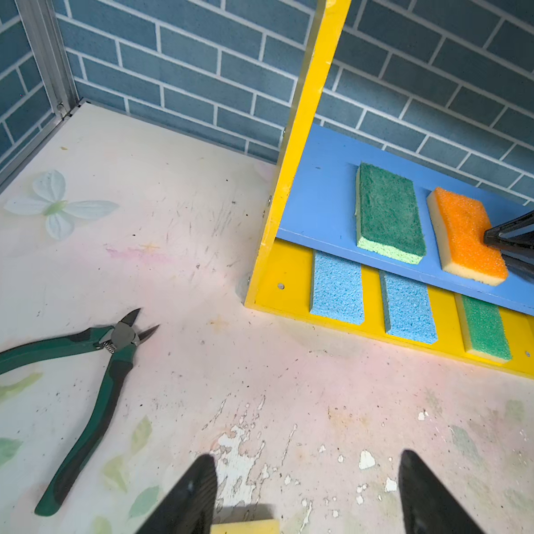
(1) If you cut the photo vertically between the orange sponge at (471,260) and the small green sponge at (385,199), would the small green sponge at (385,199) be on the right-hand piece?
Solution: no
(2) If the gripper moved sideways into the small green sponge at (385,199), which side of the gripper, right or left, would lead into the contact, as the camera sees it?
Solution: right
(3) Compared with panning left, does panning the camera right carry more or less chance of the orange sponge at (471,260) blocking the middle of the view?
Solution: more
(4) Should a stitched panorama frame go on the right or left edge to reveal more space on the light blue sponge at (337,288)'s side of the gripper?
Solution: right
